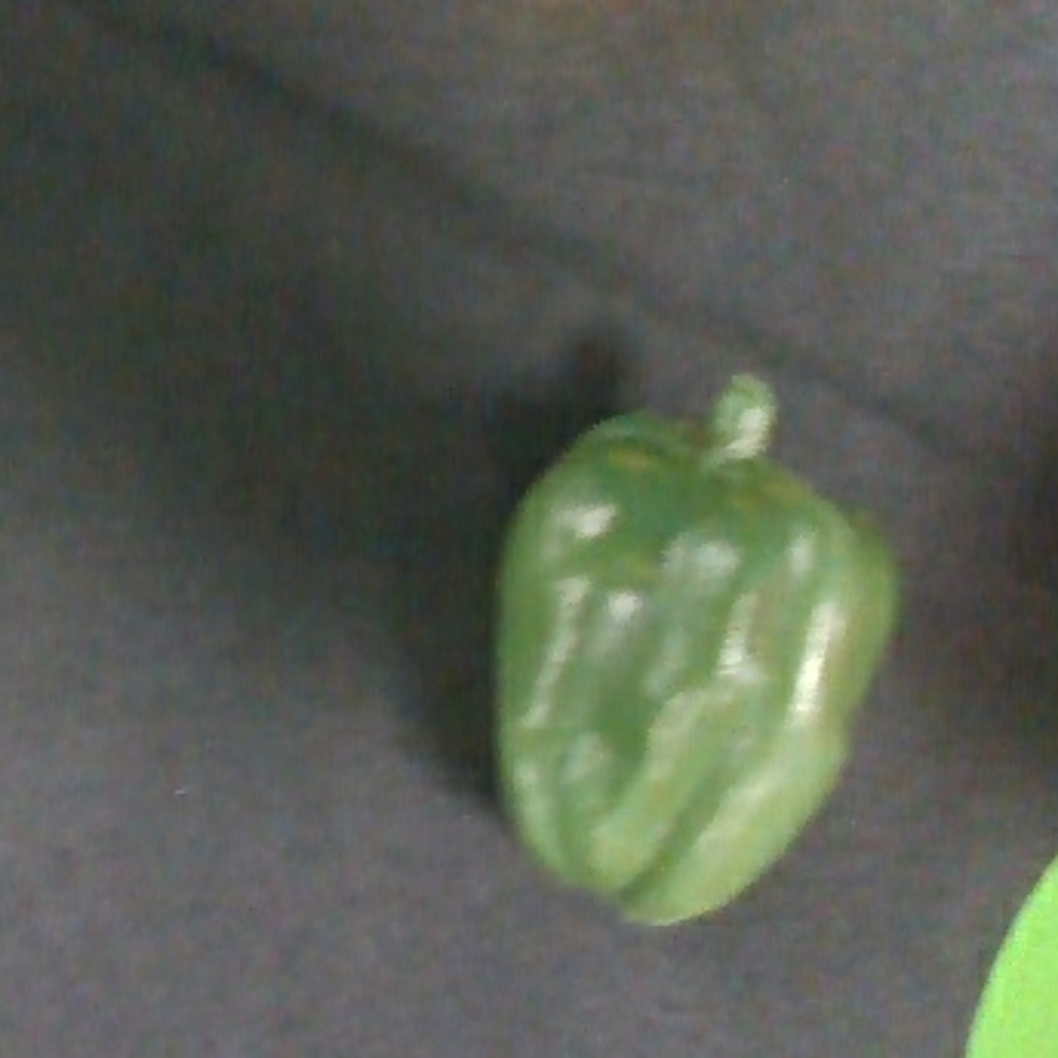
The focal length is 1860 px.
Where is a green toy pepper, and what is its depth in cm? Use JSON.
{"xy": [699, 610], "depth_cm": 21.2}
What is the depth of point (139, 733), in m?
0.256
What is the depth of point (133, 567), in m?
0.256
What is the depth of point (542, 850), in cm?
22.8
